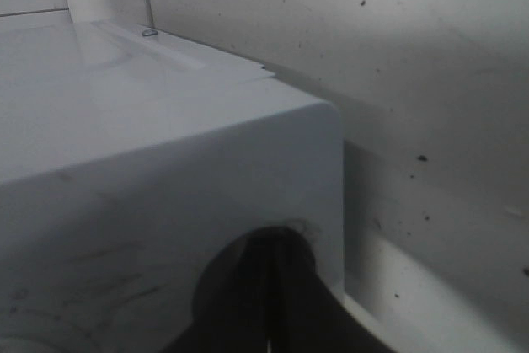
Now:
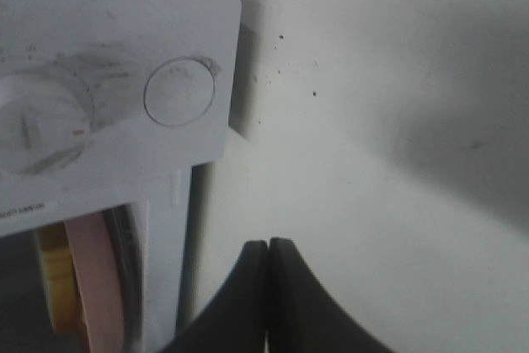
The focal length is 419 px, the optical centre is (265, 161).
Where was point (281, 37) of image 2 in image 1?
[423, 159]
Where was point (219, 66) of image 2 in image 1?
[318, 227]
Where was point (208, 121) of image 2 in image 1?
hidden
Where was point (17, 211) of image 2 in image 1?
out of view
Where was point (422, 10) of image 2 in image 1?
out of view
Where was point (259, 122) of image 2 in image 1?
[397, 296]
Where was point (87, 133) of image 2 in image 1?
out of view
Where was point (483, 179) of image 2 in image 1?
out of view
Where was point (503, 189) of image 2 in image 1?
out of view
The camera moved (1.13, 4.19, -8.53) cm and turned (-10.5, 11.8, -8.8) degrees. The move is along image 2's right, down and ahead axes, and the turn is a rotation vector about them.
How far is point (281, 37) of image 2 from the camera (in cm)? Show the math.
Same point in image 1: (423, 159)
Lens distortion: small
Corrected for the turn = (423, 159) rotated by (10.5, -11.8, 8.8) degrees = (336, 100)
Parallax in y = 100 − 37 = 63 px
Pixels from centre = 100 − 161 = -61 px
Depth = (focal length × move down − pixels from centre × move ahead) ÷ parallax = (419 × 4.19 − (-61) × (-8.53)) ÷ 63 = (1755.61 − 520.33) ÷ 63 = 1235.28 ÷ 63 = 19.6 cm
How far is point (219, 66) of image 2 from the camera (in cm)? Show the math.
Same point in image 1: (318, 227)
Lens distortion: small
Corrected for the turn = (318, 227) rotated by (10.5, -11.8, 8.8) degrees = (227, 150)
Parallax in y = 150 − 66 = 84 px
Pixels from centre = 150 − 161 = -11 px
Depth = (focal length × move down − pixels from centre × move ahead) ÷ parallax = (419 × 4.19 − (-11) × (-8.53)) ÷ 84 = (1755.61 − 93.83) ÷ 84 = 1661.78 ÷ 84 = 19.8 cm
